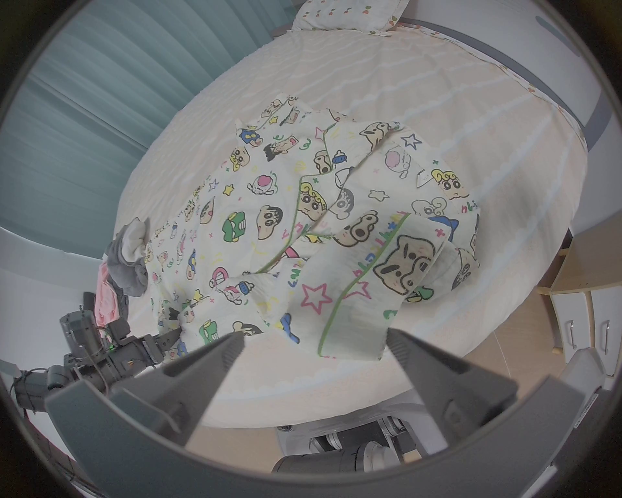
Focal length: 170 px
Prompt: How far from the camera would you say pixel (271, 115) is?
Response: approximately 27.9 cm

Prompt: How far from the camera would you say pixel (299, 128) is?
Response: approximately 22.1 cm

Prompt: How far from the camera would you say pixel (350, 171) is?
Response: approximately 18.8 cm

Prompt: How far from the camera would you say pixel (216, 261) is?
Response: approximately 24.0 cm

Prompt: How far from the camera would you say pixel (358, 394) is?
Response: approximately 14.6 cm

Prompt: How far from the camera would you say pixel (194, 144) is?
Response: approximately 39.5 cm

